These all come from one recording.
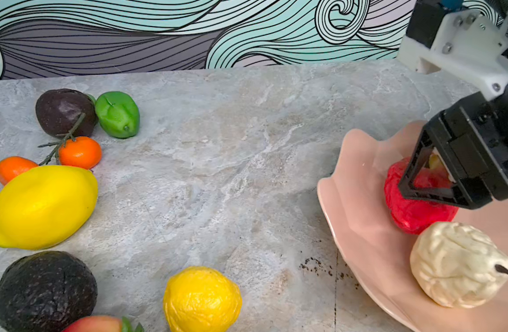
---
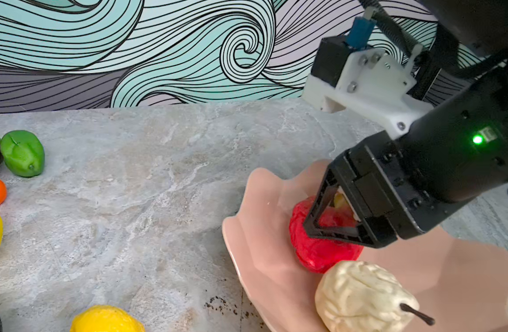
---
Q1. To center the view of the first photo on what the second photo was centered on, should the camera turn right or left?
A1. Right.

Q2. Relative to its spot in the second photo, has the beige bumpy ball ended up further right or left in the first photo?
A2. Right.

